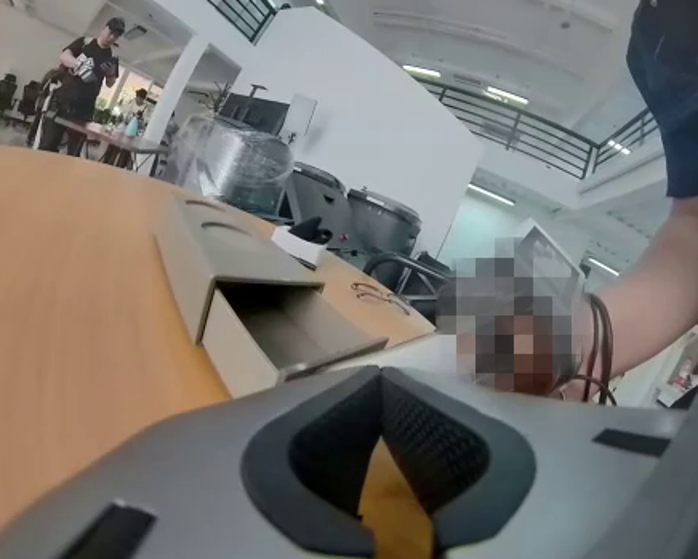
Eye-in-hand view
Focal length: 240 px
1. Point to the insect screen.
I'd need a view that shows the insect screen, and this one doesn't.
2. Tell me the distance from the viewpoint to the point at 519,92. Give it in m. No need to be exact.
The camera is 4.3 meters from the point at 519,92.
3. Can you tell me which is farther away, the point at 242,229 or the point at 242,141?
the point at 242,141
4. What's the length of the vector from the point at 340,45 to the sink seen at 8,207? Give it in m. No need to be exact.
I don't see the sink anywhere in the frame.
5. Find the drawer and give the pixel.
287,324
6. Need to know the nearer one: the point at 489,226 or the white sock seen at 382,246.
I can't tell, because I don't see any white sock.
